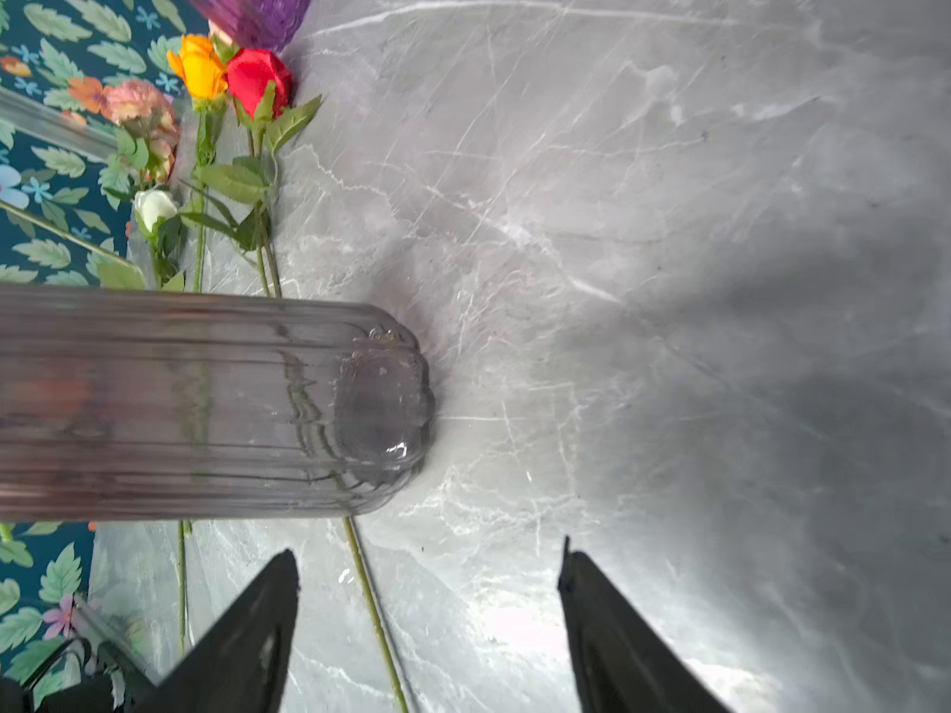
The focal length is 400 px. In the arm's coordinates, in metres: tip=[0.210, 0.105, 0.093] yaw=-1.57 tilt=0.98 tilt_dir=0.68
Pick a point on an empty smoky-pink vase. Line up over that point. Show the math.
Empty smoky-pink vase: pixel (138, 401)
Going straight down, the gripper lands at: (571, 522)
Offset right in the image ≈ -0.077 m
Offset up in the image ≈ 0.039 m
Image right, in the arm's axes = (cos(yaw), sin(yaw)) = (cos(-1.57), sin(-1.57)) = (0.001, -1.000)
Image up, in the arm's axes = (-sin(yaw), cos(yaw)) = (1.000, 0.001)
Move = offset right × image right + offset up × image up = -0.077 × (0.001, -1.000) + 0.039 × (1.000, 0.001) = (0.039, 0.077) m
New position = tip + move = (0.210, 0.105) + (0.039, 0.077) = (0.249, 0.182) m
Distance to move = √(0.039² + 0.077²) = 0.086 m
Lined up to begin with (within 0.02 m)? 0.086 ≥ 0.02, so no
